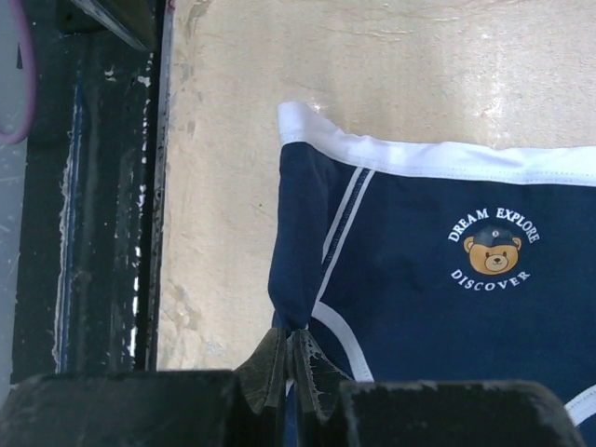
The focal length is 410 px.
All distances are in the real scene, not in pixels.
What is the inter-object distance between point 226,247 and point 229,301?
0.102 ft

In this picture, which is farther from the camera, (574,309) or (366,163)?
(366,163)

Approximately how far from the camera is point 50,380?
33 mm

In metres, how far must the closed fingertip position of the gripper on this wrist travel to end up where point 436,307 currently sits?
0.07

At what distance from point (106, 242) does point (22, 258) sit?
0.261ft

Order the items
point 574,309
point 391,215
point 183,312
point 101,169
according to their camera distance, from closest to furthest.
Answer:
point 574,309, point 391,215, point 183,312, point 101,169

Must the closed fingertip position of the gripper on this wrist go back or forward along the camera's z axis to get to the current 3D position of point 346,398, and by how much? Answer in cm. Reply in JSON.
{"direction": "back", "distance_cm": 11.0}

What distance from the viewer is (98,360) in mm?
264

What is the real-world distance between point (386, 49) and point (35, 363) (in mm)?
306

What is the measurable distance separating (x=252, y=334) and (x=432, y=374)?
0.10 meters

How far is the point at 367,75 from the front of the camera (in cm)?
20.7

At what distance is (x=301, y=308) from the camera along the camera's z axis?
0.15m

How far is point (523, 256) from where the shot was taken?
0.556 ft

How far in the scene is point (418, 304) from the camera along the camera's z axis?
0.18 meters

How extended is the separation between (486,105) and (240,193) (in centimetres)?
13.4

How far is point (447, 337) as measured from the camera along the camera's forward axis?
17.8cm

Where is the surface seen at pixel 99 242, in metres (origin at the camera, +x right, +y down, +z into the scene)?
(-0.133, 0.013, 0.268)

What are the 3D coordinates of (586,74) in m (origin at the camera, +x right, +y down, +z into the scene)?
(0.122, -0.063, 0.170)

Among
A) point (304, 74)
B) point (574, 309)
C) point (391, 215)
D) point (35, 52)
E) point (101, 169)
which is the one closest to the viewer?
point (574, 309)

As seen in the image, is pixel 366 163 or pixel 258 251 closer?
pixel 366 163

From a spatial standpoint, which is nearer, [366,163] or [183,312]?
[366,163]

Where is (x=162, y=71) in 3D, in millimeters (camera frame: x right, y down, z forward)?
(-87, -98, 259)

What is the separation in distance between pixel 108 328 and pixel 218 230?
0.340ft

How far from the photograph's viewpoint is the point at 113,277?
0.26m

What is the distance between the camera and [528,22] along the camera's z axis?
180 millimetres

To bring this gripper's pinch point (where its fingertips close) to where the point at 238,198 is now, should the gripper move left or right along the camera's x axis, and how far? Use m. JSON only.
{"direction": "left", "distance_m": 0.032}

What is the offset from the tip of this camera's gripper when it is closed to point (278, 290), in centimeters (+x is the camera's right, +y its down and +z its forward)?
(-0.5, -1.3, 0.5)
